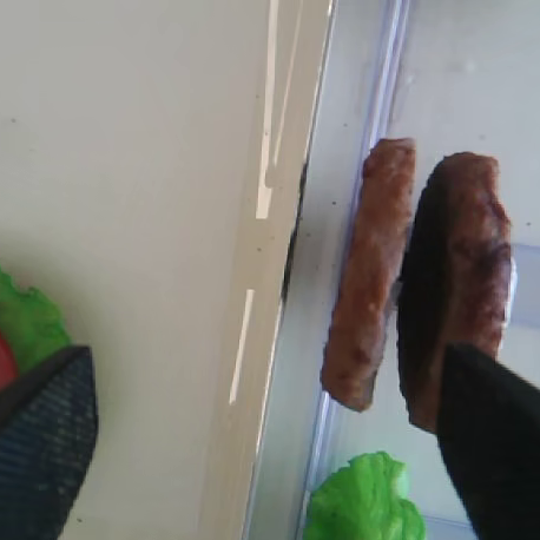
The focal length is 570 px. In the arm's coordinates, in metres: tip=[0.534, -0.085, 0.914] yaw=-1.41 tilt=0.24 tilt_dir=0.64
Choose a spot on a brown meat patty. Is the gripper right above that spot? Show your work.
Brown meat patty: at (353, 354)
Going straight down, the gripper lands at: (299, 273)
Error right in the picture ≈ 0.019 m
Error up in the picture ≈ -0.005 m
Picture right, in the arm's axes = (cos(yaw), sin(yaw)) = (cos(-1.41), sin(-1.41)) = (0.160, -0.987)
Picture up, in the arm's axes = (-sin(yaw), cos(yaw)) = (0.987, 0.160)
Move = error right × picture right + error up × picture up = 0.019 × (0.160, -0.987) + (-0.005) × (0.987, 0.160) = (-0.002, -0.020) m
New position = tip + move = (0.534, -0.085) + (-0.002, -0.020) = (0.532, -0.105) m
Distance to move = √((-0.002)² + (-0.020)²) = 0.02010 m
Lined up (within 0.02 m)? 0.02010 ≥ 0.02, so no
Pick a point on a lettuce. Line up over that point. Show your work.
Lettuce: at (363, 524)
Going straight down, the gripper lands at: (299, 273)
Error right in the picture ≈ 0.029 m
Error up in the picture ≈ -0.099 m
Picture right, in the arm's axes = (cos(yaw), sin(yaw)) = (cos(-1.41), sin(-1.41)) = (0.160, -0.987)
Picture up, in the arm's axes = (-sin(yaw), cos(yaw)) = (0.987, 0.160)
Move = error right × picture right + error up × picture up = 0.029 × (0.160, -0.987) + (-0.099) × (0.987, 0.160) = (-0.093, -0.044) m
New position = tip + move = (0.534, -0.085) + (-0.093, -0.044) = (0.441, -0.129) m
Distance to move = √((-0.093)² + (-0.044)²) = 0.103 m
Already lined up (within 0.02 m)? 0.103 ≥ 0.02, so no
